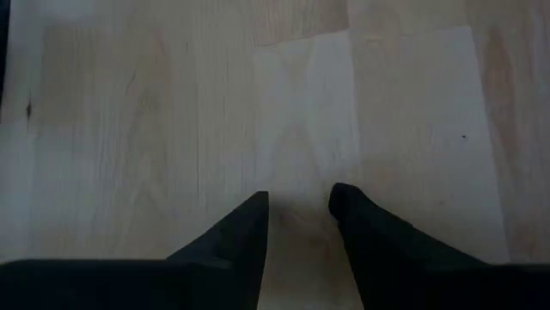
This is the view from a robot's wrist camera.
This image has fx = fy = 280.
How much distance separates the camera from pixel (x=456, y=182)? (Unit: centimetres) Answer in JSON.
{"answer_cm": 9.5}
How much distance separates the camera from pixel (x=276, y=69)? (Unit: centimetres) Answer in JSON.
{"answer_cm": 12.0}
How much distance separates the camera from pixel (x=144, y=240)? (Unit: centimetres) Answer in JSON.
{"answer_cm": 12.6}
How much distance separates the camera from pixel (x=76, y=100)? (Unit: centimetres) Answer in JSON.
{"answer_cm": 15.0}
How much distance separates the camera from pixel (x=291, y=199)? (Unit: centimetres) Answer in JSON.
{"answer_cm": 11.1}
